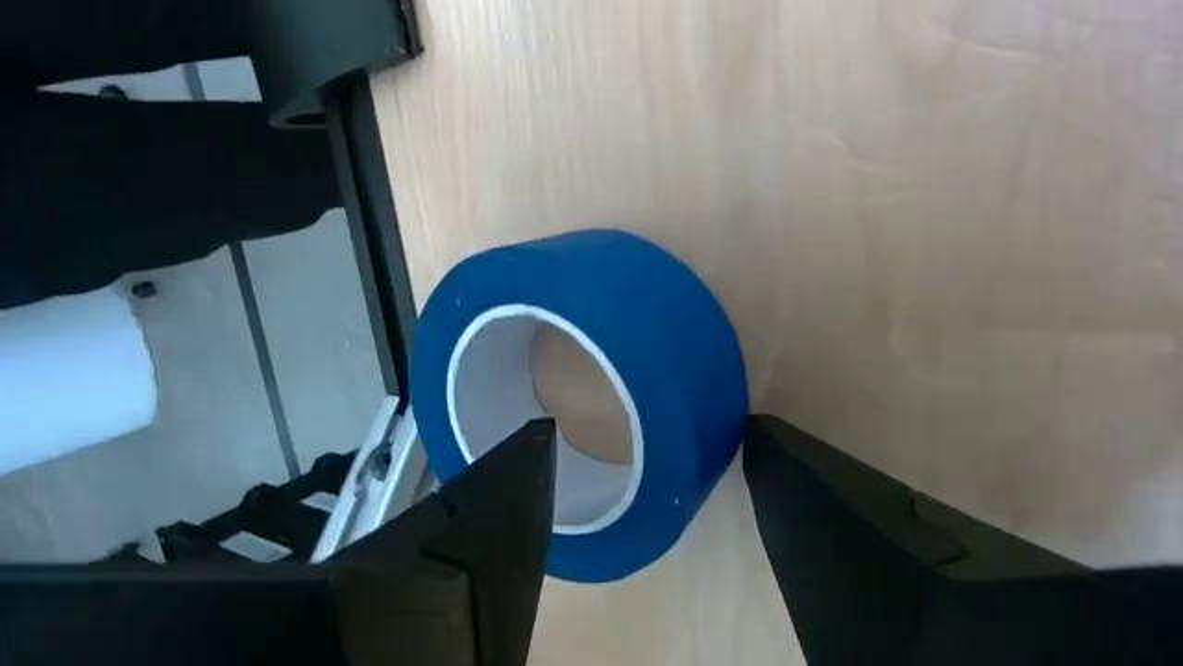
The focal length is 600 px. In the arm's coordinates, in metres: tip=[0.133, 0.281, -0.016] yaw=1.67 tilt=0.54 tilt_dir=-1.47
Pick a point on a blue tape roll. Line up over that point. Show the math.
Blue tape roll: pixel (583, 400)
Going straight down, the gripper lands at: (650, 439)
Gap right in the picture ≈ -0.019 m
Gap up in the picture ≈ -0.001 m
Picture right, in the arm's axes = (cos(yaw), sin(yaw)) = (cos(1.67), sin(1.67)) = (-0.099, 0.995)
Picture up, in the arm's axes = (-sin(yaw), cos(yaw)) = (-0.995, -0.099)
Move = gap right · picture right + gap up · picture up = -0.019 · (-0.099, 0.995) + (-0.001) · (-0.995, -0.099) = (0.003, -0.019) m
Goal = tip + move = (0.133, 0.281) + (0.003, -0.019) = (0.136, 0.262) m
Distance to move = √(0.003² + (-0.019)²) = 0.019 m
Lined up before the move (within 0.02 m)? 0.019 < 0.02, so yes
